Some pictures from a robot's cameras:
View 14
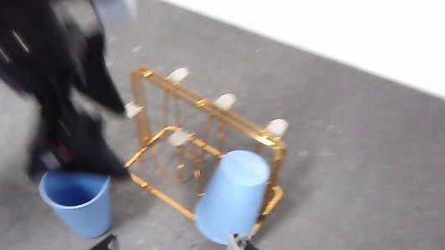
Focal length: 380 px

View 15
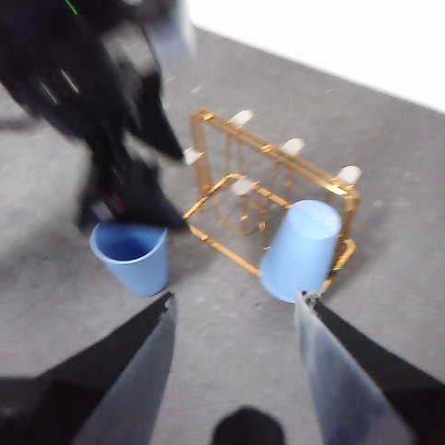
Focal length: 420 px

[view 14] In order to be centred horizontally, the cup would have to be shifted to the right.
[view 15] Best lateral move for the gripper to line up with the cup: left.
